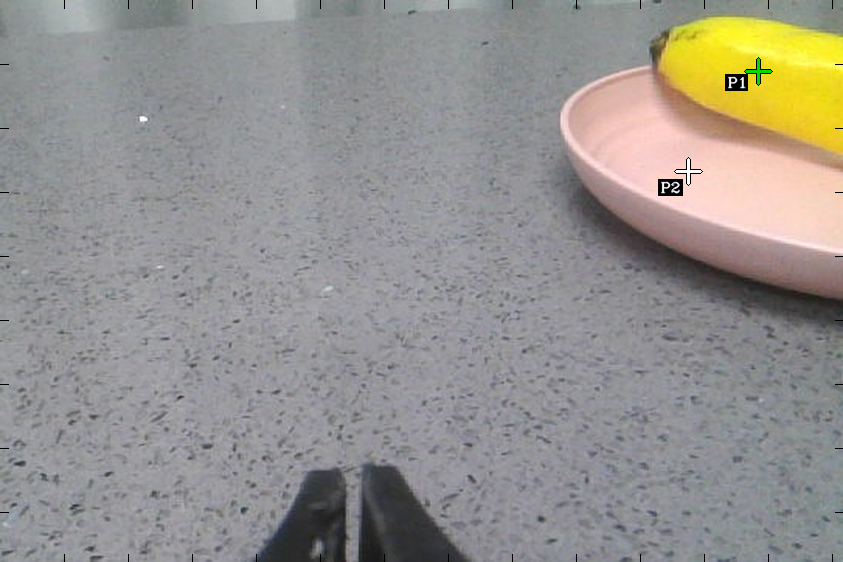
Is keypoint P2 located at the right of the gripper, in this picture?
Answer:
yep
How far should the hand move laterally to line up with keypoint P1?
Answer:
right: 173 mm
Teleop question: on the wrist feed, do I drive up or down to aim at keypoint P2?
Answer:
up
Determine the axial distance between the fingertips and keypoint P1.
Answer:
about 238 mm
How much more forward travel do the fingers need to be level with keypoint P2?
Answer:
about 235 mm
